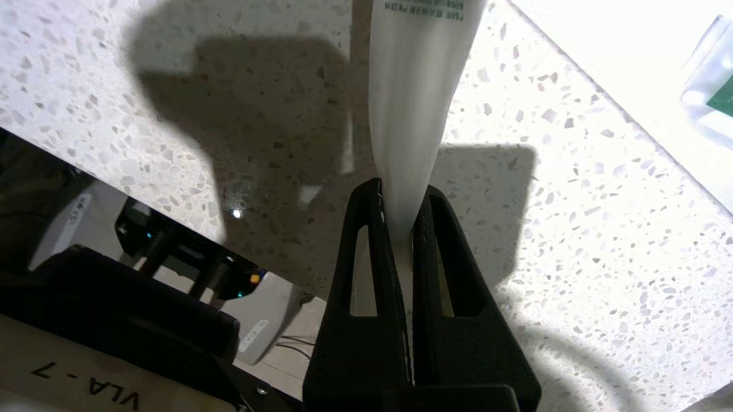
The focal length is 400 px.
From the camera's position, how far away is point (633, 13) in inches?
4.90

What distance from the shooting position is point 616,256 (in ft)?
0.54

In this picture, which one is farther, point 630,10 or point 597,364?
point 597,364

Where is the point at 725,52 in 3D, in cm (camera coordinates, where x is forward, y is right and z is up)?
(13.1, 11.9, 5.1)

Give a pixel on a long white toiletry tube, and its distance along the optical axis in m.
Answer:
(418, 77), 0.096 m

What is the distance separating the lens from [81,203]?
81.5 centimetres

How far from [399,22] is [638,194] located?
120 millimetres

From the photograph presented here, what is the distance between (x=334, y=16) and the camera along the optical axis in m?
0.12

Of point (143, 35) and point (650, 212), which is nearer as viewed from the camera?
point (143, 35)

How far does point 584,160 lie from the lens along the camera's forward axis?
14.5 centimetres

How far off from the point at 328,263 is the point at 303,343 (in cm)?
119.7

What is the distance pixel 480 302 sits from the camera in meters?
0.09

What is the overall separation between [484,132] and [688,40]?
0.07 meters

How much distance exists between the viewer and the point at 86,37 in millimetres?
122

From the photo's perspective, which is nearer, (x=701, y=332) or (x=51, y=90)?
(x=51, y=90)

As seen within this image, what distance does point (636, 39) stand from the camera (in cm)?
12.8

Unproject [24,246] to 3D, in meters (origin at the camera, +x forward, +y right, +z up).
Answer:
(0.839, -0.727, -0.085)

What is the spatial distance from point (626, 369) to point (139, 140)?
0.788 ft
